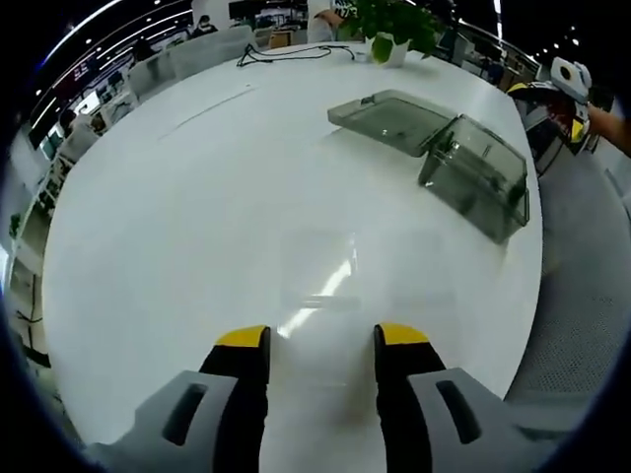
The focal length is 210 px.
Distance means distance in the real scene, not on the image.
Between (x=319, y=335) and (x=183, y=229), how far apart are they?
149mm

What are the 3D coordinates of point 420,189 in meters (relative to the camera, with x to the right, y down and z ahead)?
(0.099, -0.046, 0.185)

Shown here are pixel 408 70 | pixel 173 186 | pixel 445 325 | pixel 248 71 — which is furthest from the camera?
pixel 408 70

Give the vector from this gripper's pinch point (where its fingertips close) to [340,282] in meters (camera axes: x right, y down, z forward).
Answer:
(0.010, -0.027, 0.024)

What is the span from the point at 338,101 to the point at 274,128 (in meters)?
0.129

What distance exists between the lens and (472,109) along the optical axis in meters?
0.351

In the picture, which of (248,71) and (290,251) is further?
(248,71)

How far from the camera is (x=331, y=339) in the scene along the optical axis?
0.119 m

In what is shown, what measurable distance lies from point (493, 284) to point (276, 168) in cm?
23.6

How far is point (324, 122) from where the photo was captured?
9.76 inches

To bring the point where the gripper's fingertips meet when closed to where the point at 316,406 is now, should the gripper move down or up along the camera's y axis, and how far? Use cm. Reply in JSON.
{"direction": "down", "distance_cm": 4.6}

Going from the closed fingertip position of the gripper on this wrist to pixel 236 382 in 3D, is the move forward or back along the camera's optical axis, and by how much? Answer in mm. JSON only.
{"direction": "back", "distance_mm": 58}

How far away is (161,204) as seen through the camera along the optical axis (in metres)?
0.178

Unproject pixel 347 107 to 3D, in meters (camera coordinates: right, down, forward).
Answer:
(0.033, -0.155, 0.217)

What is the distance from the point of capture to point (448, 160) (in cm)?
14.4

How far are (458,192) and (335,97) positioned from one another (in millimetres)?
268

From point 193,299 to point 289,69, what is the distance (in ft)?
1.899

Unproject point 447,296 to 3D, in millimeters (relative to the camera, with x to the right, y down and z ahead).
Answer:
(96, 46, 131)

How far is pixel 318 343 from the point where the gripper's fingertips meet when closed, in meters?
0.010

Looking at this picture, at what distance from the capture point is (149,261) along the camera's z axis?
5.64 inches

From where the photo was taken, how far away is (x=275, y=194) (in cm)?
18.0

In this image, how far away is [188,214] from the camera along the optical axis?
17.0cm

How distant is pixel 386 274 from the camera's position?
0.466ft

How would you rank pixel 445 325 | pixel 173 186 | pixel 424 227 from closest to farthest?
pixel 445 325 → pixel 424 227 → pixel 173 186

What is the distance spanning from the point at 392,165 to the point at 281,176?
0.117m

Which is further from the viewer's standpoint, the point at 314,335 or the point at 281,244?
the point at 281,244

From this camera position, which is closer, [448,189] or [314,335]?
[314,335]
